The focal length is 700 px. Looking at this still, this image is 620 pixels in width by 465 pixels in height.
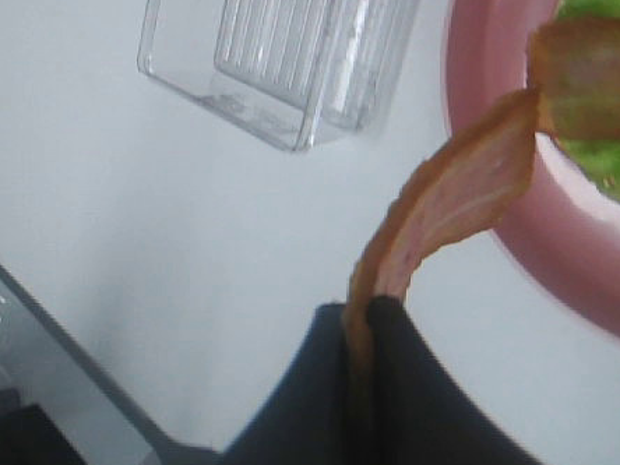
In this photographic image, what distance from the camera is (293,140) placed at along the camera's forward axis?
35.0 centimetres

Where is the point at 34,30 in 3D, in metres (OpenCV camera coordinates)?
(-0.221, -0.163, 0.565)

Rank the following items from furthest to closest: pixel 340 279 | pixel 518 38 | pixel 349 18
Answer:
pixel 340 279 > pixel 349 18 > pixel 518 38

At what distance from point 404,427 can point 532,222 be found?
0.229 m

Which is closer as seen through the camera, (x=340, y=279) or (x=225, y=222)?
(x=340, y=279)

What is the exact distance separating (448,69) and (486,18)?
0.027 metres

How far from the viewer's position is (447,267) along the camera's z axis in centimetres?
34.0

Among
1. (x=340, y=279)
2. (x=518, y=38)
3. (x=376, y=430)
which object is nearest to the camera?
(x=376, y=430)

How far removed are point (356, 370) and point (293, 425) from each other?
0.022 meters

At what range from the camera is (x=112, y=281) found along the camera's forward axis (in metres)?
0.535

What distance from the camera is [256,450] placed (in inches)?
3.08

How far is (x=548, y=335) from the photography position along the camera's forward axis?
1.022 feet

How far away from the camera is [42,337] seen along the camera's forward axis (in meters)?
1.125

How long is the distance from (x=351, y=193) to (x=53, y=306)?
329 millimetres

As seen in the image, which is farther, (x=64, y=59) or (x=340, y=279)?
(x=64, y=59)

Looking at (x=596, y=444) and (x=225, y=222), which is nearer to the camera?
(x=596, y=444)

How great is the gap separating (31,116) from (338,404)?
1.830 feet

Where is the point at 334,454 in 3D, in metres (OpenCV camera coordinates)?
(0.003, 0.023, 0.077)

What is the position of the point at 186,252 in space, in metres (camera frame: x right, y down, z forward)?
(-0.082, 0.013, 0.473)

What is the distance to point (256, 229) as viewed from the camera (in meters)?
0.426

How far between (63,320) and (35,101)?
0.179 m

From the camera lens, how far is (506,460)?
7.3 cm

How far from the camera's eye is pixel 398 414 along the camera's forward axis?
0.277 feet
